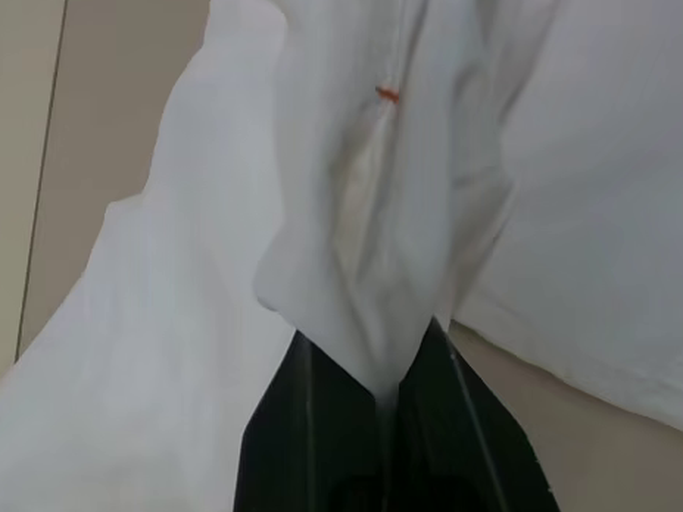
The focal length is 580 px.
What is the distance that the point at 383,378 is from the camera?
65 millimetres

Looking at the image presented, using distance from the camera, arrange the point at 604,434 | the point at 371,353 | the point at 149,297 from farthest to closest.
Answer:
the point at 149,297
the point at 604,434
the point at 371,353

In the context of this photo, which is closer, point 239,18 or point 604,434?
point 604,434

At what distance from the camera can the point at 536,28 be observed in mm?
181

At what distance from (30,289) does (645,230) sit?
224mm

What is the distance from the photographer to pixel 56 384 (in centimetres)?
20.6

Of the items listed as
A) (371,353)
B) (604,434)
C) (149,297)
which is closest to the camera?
(371,353)

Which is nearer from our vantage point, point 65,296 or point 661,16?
point 661,16

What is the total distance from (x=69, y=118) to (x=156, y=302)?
0.12m

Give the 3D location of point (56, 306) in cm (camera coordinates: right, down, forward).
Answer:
(-11.3, 2.0, 22.1)

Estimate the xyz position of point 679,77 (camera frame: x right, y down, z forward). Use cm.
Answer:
(9.5, -5.0, 17.1)

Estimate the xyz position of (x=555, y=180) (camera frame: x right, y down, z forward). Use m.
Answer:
(0.061, -0.022, 0.170)

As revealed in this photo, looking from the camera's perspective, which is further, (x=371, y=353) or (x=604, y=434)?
(x=604, y=434)

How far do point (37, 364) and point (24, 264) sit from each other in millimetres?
49

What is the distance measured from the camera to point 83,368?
0.20 meters

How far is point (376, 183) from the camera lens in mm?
71

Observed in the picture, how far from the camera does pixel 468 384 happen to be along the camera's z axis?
0.215 ft

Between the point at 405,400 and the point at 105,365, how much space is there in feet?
0.52

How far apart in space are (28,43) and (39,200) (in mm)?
97

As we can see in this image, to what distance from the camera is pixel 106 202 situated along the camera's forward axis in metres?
0.23

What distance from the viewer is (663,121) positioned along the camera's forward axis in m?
0.17

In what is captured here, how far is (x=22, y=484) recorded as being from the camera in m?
0.20
